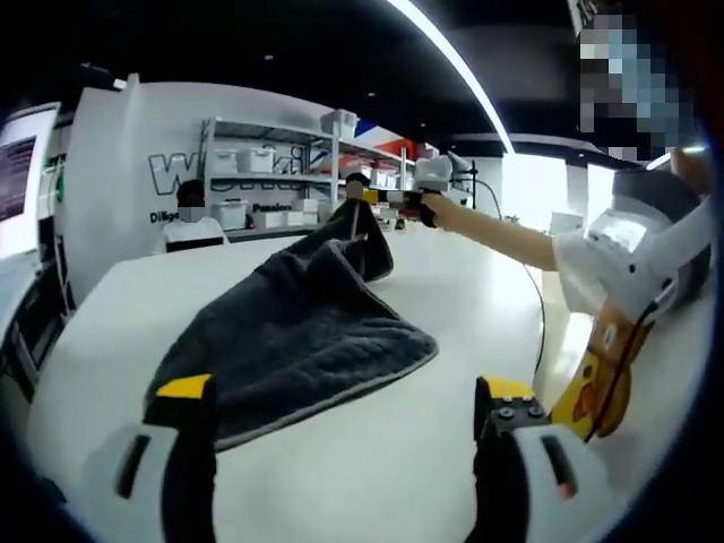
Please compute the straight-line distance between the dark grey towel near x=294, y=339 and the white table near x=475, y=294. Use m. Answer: ~0.399 m
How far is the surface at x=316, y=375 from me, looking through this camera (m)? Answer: ~0.199 m
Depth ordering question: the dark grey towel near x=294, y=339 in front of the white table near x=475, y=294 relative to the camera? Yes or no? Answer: Yes
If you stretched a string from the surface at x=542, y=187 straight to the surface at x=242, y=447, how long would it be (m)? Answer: ~6.565 m
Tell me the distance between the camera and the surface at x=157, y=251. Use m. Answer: ~1.240 m
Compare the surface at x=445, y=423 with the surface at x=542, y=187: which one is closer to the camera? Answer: The surface at x=445, y=423
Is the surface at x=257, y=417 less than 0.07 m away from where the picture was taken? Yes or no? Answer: No
